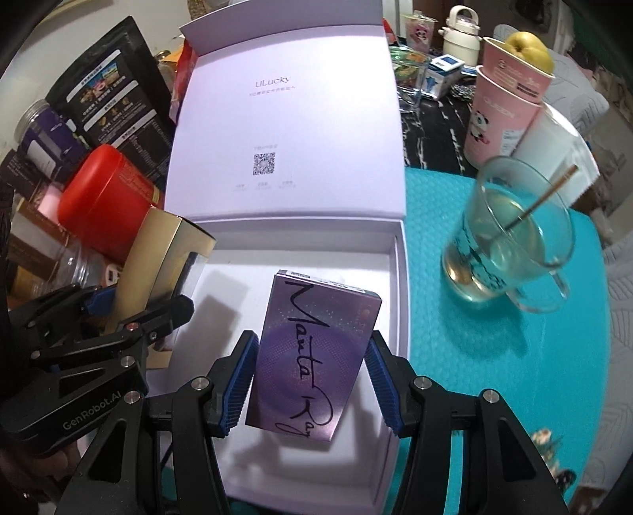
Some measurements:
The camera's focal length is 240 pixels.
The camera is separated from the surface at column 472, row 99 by 30.0 cm.
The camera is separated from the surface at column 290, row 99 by 17.3 cm.
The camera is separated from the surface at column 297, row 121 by 17.3 cm.
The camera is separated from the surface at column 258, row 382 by 10.3 cm.
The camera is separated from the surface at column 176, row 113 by 19.3 cm.
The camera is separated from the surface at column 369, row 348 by 10.4 cm.
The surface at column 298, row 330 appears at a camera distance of 10.4 cm.
